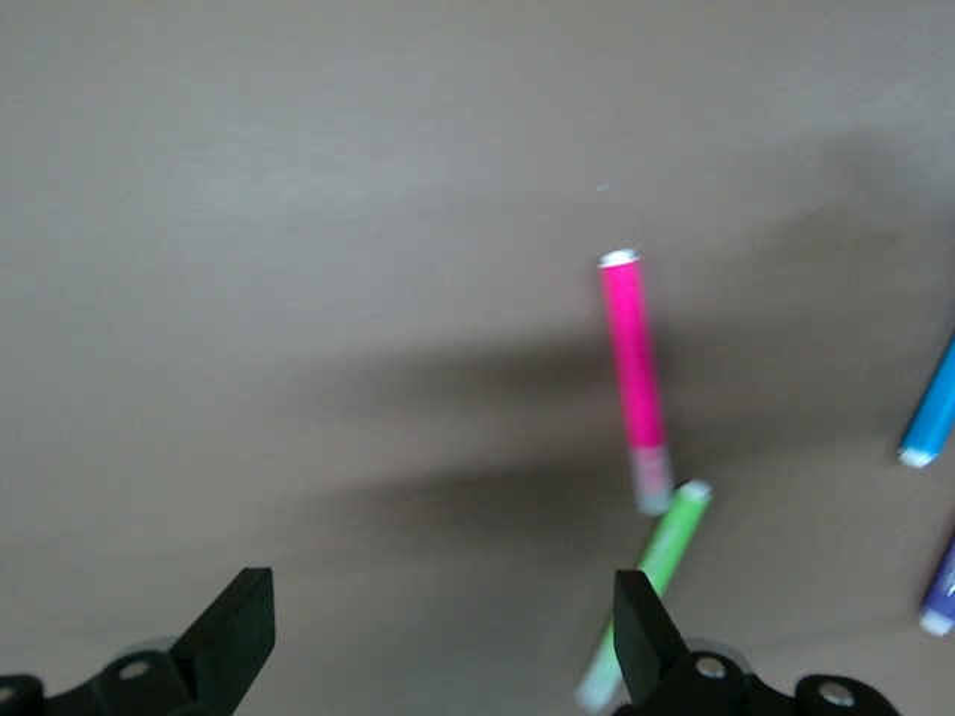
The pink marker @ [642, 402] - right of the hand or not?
yep

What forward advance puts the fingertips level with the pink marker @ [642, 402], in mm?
It's 117 millimetres.

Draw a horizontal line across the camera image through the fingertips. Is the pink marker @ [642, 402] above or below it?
In the camera image, the pink marker @ [642, 402] is above the fingertips.

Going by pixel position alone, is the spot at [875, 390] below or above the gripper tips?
The spot at [875, 390] appears above the gripper tips in the image.

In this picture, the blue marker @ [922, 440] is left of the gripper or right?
Right.

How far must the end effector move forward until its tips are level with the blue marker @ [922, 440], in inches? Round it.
5 inches along the approach axis.

